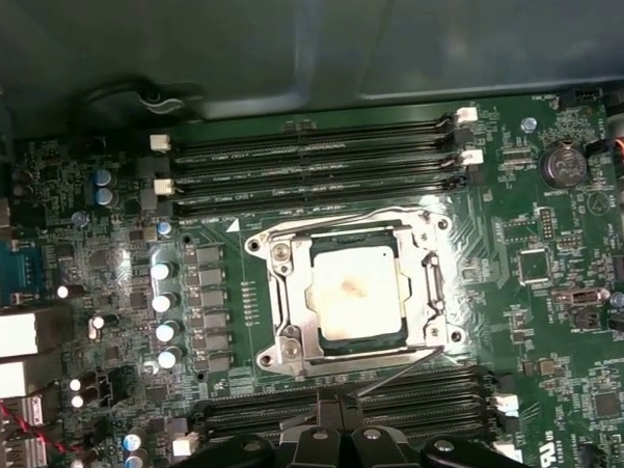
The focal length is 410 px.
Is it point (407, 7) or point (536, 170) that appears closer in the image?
point (407, 7)

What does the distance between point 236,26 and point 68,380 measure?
0.572 feet

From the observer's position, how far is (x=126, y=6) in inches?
4.63

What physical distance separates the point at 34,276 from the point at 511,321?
0.762ft

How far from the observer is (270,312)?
19.9 centimetres

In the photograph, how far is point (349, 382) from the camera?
198 mm

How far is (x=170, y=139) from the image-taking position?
0.189 meters

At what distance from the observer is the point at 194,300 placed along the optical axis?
19.7cm

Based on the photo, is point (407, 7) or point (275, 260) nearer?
point (407, 7)

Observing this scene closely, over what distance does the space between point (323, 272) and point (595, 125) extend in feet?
0.536

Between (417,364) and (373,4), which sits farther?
(417,364)

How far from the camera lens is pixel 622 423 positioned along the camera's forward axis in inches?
8.08

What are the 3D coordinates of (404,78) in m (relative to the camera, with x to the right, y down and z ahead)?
(0.041, -0.070, 0.184)

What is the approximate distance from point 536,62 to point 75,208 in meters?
0.224

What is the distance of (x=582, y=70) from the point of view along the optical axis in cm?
19.5

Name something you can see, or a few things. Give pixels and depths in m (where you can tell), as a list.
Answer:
- thin wire locking lever (401,372)
- green motherboard (562,328): 0.206 m
- silvery cpu cover (290,297): 0.194 m

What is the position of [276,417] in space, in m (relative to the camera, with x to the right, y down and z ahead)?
(-0.017, 0.087, 0.194)

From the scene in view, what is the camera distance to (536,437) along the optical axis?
0.664 feet
